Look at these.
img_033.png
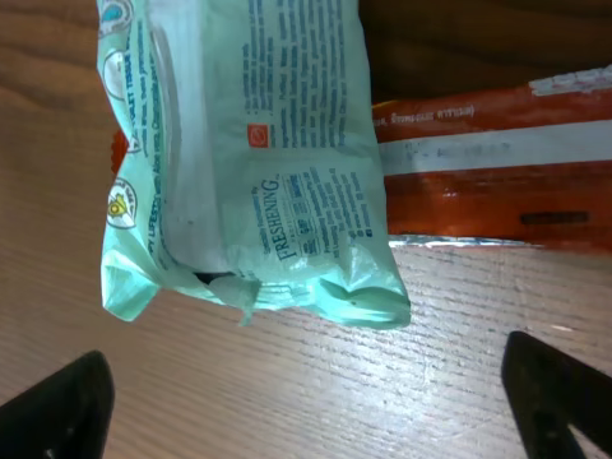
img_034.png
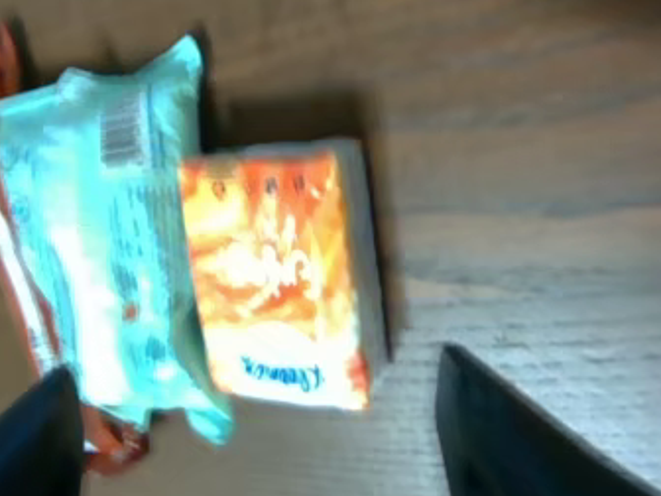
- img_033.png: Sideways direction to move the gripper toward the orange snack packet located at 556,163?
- Right
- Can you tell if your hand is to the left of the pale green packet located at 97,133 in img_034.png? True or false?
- False
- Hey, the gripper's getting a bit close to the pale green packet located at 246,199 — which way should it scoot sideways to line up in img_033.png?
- Left
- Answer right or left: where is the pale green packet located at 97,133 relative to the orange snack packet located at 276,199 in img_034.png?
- Left
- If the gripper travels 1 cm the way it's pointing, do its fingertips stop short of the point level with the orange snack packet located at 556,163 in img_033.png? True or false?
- True
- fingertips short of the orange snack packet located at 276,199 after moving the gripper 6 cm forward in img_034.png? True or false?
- True
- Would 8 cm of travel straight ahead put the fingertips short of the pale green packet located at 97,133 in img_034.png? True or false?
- True
